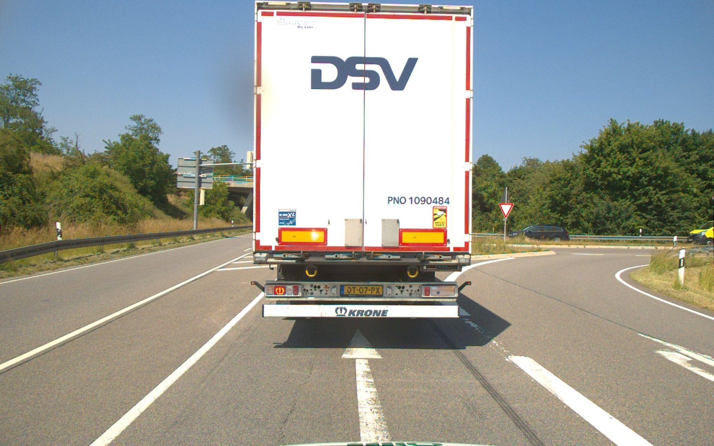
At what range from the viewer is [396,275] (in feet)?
31.4

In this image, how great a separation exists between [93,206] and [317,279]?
28692 mm

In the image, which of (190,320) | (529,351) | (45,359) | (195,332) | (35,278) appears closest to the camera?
(45,359)

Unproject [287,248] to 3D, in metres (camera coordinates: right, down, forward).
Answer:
(-0.87, 0.32, 6.93)

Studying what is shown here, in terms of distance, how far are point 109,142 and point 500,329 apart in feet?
244

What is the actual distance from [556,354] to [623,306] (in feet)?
17.9

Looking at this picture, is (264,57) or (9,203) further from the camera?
(9,203)

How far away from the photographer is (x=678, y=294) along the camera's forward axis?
1420 centimetres

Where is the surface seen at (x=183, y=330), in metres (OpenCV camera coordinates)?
(-2.52, 1.49, 8.41)

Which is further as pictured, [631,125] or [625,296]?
[631,125]

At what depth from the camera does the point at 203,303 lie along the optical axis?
11.0m

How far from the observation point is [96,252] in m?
23.0

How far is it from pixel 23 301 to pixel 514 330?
870cm

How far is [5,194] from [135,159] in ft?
144

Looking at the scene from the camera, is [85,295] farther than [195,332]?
Yes

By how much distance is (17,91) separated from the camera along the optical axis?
7839 centimetres

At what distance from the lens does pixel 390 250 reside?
6.96 metres

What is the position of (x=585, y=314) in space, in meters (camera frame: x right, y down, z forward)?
(3.81, 1.56, 10.29)

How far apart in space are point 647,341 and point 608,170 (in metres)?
46.7

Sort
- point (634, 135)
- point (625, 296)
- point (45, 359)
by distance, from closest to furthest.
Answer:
1. point (45, 359)
2. point (625, 296)
3. point (634, 135)

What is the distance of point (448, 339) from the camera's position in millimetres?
7684

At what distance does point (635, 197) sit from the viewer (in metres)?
51.8

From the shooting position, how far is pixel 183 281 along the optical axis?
48.1 feet
